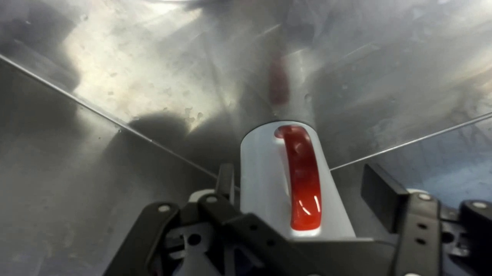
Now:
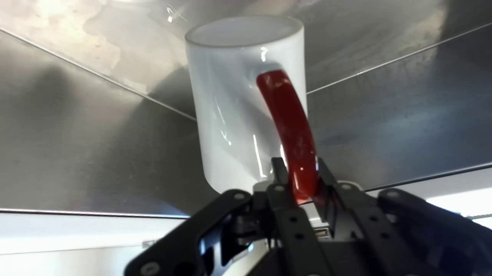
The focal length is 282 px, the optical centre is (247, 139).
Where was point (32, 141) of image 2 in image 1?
out of view
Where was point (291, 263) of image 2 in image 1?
on the gripper
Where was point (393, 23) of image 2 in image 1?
out of view
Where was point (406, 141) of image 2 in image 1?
out of view
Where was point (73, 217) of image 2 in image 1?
out of view
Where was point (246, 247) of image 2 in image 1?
on the gripper
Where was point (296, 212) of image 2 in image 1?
on the gripper
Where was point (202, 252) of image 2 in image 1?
on the gripper
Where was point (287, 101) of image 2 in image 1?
moved
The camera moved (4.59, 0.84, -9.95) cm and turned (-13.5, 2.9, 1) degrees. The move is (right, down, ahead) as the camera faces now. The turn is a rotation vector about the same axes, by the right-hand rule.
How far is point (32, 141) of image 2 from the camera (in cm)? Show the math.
Same point in image 1: out of view, so can't triangulate
Depth by eye ~ 22.7 cm
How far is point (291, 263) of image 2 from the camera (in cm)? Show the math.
Same point in image 1: it moves with the camera, so can't triangulate
Depth by eye ~ 7.5 cm
